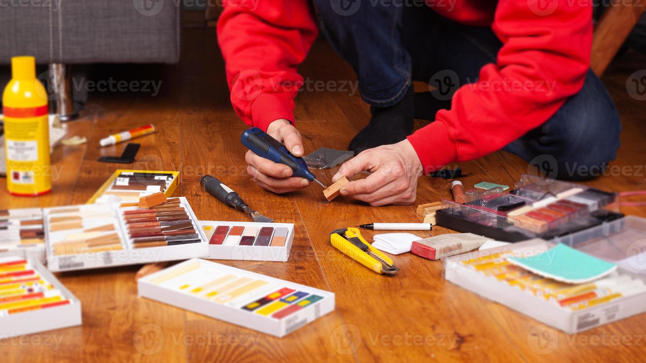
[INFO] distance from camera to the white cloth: 114 cm
